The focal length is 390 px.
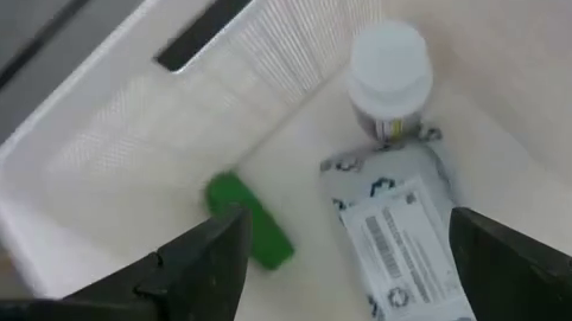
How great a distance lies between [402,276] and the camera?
0.31m

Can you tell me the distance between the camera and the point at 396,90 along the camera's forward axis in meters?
0.25

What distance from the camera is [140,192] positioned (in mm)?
302

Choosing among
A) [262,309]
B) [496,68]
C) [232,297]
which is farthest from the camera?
[262,309]

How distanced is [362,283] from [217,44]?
0.796ft

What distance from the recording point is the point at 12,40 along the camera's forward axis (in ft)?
5.60

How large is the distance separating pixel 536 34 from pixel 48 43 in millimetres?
1865

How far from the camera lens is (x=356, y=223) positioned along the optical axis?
326 millimetres

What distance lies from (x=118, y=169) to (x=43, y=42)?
1715 mm

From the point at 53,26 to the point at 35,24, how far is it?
0.321ft

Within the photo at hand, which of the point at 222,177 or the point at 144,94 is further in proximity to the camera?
the point at 222,177

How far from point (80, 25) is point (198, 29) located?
1666mm

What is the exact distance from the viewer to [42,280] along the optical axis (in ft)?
0.63

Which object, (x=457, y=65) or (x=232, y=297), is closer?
(x=232, y=297)

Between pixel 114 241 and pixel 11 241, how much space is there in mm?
56

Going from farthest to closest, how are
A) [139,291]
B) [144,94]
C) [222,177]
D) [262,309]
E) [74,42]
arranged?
1. [74,42]
2. [222,177]
3. [262,309]
4. [144,94]
5. [139,291]

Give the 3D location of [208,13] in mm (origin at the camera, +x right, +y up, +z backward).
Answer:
(-45, 86, -228)

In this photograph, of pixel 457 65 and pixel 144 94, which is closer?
pixel 144 94

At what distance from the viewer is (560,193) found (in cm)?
31.7

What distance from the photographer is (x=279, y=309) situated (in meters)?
0.34

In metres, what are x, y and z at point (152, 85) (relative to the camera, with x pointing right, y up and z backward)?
(-0.081, 0.046, -0.243)

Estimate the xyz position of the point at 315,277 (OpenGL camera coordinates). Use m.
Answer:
(0.028, -0.112, -0.365)

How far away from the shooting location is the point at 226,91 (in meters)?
0.29
